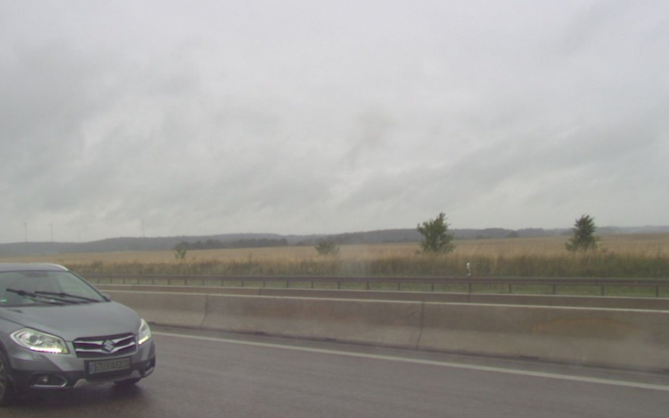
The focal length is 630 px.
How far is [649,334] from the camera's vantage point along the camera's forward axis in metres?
9.01

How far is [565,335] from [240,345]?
18.9 ft

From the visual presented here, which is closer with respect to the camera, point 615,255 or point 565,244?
point 615,255

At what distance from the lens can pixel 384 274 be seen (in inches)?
1451

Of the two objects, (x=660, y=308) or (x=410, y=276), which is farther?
(x=410, y=276)

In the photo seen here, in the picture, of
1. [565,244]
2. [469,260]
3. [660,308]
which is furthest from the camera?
[565,244]

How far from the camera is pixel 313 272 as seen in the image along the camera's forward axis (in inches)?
1587

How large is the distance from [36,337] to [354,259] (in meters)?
31.5

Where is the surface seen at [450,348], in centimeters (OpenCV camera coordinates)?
(197, 231, 1069)

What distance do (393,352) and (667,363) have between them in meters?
4.28

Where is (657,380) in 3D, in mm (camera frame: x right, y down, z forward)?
(4324, 2248, 8592)

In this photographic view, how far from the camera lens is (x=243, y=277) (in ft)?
144

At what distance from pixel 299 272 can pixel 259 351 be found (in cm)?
3021

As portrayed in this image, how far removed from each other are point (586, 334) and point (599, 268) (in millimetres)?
21977

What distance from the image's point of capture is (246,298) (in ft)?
46.3

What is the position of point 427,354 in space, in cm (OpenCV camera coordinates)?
(158, 243, 1079)

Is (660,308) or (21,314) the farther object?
(660,308)

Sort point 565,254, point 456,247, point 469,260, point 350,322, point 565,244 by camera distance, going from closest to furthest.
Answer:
point 350,322 < point 565,254 < point 469,260 < point 565,244 < point 456,247

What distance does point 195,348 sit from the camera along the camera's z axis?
1102 cm

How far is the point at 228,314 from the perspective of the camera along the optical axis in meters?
14.4

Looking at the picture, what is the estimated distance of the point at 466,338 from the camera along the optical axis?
10.6m

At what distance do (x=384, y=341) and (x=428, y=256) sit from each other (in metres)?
25.9

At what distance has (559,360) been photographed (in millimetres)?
9535
